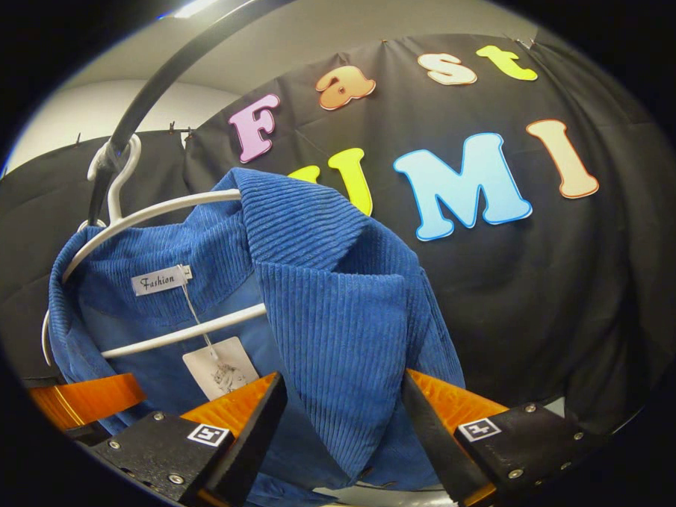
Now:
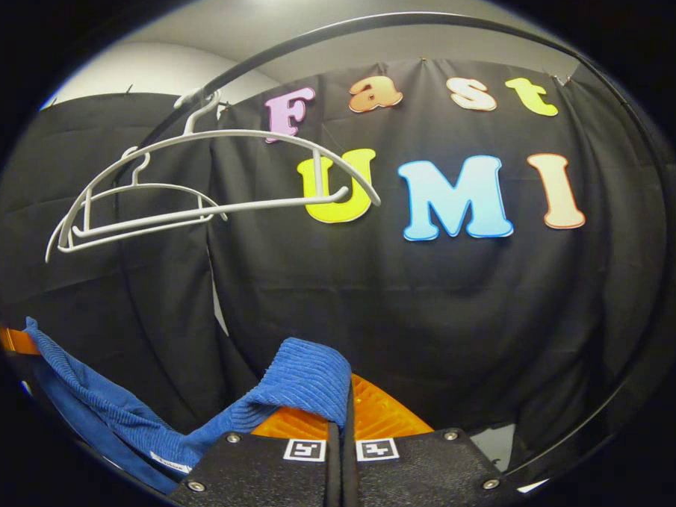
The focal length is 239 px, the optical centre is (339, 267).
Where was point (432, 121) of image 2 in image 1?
[415, 105]
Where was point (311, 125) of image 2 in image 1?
[285, 134]
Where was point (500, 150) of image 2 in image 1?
[496, 124]
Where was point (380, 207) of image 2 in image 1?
[384, 211]
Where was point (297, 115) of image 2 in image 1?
[267, 126]
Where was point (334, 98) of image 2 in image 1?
[301, 100]
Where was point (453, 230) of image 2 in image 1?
[469, 221]
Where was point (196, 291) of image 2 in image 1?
hidden
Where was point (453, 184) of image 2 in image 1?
[457, 170]
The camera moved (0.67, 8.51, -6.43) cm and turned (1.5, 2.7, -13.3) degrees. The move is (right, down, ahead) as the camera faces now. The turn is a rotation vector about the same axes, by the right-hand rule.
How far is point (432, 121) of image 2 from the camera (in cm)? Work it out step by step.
In image 1: (415, 105)
Lens distortion: too large to triangulate
Depth ≈ 67.1 cm
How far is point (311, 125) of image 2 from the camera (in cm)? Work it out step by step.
In image 1: (285, 134)
Lens distortion: too large to triangulate
Depth ≈ 88.0 cm
